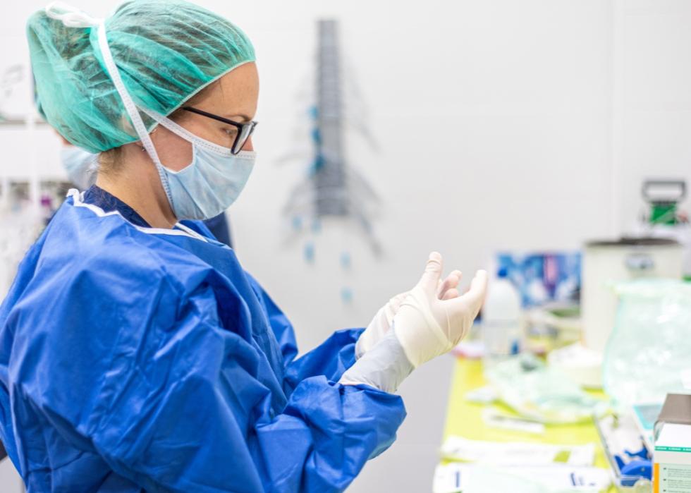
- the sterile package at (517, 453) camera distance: 166.9 cm
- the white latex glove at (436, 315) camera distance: 137.1 cm
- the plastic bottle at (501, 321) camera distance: 223.5 cm
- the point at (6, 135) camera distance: 297.5 cm
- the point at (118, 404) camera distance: 116.9 cm
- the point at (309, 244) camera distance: 293.7 cm
